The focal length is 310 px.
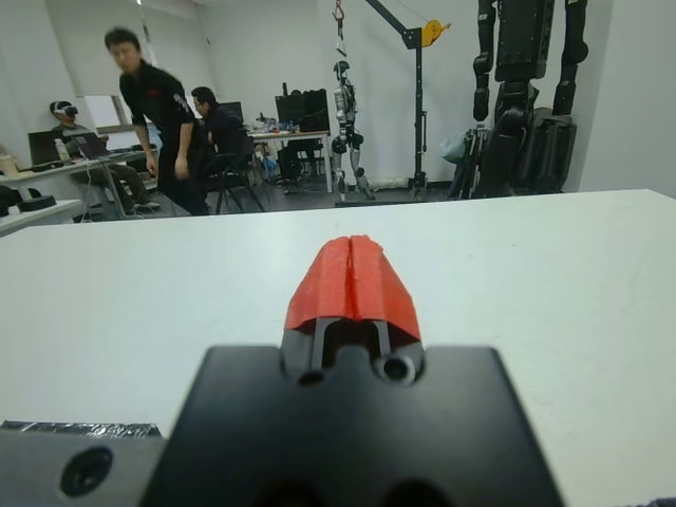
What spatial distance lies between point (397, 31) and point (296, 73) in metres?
1.559

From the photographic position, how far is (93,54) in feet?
10.795

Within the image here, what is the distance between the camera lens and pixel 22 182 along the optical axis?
2.098m

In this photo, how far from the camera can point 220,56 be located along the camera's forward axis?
3.741 meters

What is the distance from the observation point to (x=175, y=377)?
0.259 m

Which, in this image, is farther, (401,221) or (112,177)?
(112,177)

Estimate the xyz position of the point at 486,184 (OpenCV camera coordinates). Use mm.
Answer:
(793, -513, 1808)

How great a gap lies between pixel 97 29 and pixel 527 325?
16.164 feet

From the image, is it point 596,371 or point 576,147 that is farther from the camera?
point 576,147

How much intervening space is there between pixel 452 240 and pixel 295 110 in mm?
3273

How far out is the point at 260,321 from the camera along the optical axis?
32.1 cm

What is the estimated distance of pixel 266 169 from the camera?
3684 millimetres

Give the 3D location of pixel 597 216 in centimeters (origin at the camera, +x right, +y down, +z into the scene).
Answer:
(40.8, -9.4, 51.2)

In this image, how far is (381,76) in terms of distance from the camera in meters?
2.811

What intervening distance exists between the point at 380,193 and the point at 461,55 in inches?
51.76

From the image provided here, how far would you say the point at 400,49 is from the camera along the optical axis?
8.842 ft

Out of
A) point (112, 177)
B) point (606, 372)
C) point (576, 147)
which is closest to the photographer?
point (606, 372)
